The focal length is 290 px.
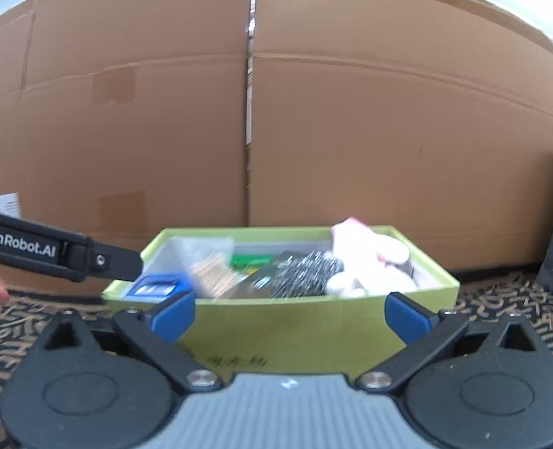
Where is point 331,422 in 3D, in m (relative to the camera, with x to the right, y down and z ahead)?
(0.010, 0.035, 0.044)

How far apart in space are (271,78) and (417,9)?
238mm

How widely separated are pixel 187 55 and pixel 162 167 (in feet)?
0.44

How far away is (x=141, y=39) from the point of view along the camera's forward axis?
281mm

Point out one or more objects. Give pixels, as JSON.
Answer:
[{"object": "green box", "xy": [288, 321]}]

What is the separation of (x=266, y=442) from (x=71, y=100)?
39.7cm

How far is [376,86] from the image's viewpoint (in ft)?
1.08

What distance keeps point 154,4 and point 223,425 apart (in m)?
0.40

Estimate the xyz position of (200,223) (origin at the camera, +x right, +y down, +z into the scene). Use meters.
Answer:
(-0.089, -0.002, 0.345)

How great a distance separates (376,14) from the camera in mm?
302

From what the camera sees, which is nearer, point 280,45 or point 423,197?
point 280,45

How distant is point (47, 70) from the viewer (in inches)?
10.43

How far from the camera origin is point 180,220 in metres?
0.34

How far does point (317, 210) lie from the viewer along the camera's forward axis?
36.0 cm

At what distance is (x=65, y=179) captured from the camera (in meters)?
0.31

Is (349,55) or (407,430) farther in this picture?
(349,55)

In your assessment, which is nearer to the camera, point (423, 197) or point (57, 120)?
point (57, 120)

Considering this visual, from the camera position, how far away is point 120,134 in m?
0.30
